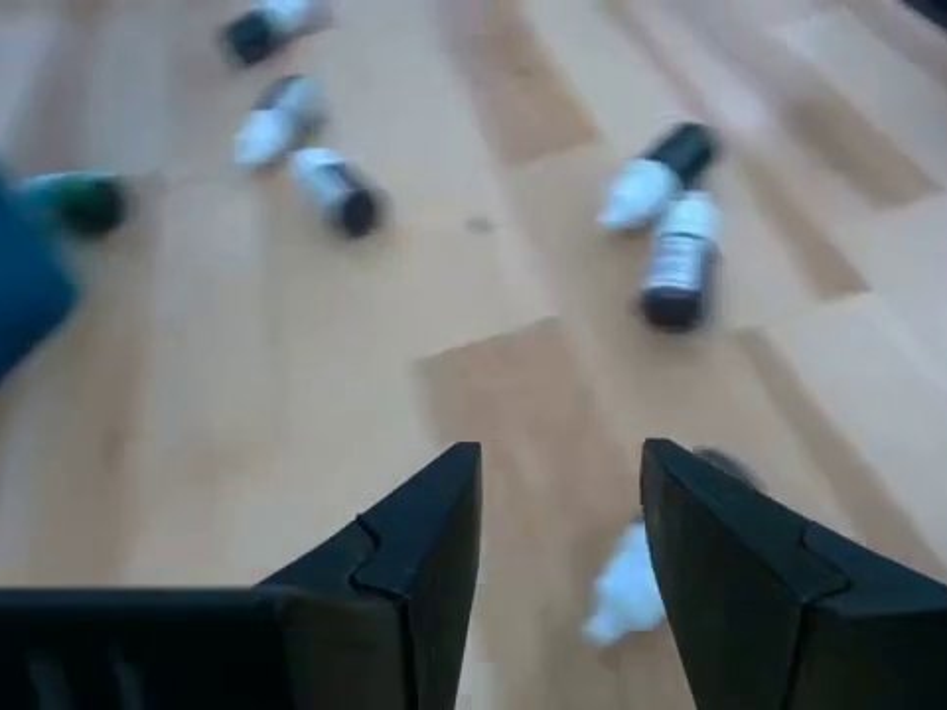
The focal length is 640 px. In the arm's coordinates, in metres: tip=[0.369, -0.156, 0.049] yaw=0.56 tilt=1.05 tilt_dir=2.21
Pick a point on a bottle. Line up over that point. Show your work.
Bottle: pixel (632, 584)
Spot straight below the gripper: (582, 583)
Gap right in the image ≈ 0.011 m
Gap up in the image ≈ -0.007 m
Image right, in the arm's axes = (cos(yaw), sin(yaw)) = (cos(0.56), sin(0.56)) = (0.847, 0.531)
Image up, in the arm's axes = (-sin(yaw), cos(yaw)) = (-0.531, 0.847)
Move = gap right · image right + gap up · image up = 0.011 · (0.847, 0.531) + (-0.007) · (-0.531, 0.847) = (0.013, 0.000) m
New position = tip + move = (0.369, -0.156) + (0.013, 0.000) = (0.382, -0.156) m
Distance to move = √(0.013² + 0.000²) = 0.013 m
Lined up before the move (within 0.02 m)? 0.013 < 0.02, so yes
